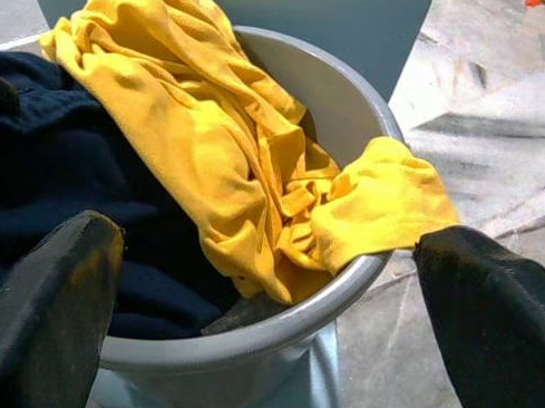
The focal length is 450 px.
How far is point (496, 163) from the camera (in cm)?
107.9
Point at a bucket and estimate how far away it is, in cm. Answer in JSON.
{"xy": [242, 359], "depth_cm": 24.0}
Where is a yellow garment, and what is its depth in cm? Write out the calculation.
Location: (151, 44)
Edges: (59, 20), (366, 252)
Apparent size = √((366 − 59)² + (252 − 20)²) = 385 px
True size ≈ 26.3 cm
Depth = focal length × true size ÷ apparent size = 450 × 26.3 ÷ 385 = 30.7 cm
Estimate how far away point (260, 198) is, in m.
0.311
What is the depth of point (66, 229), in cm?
8.9
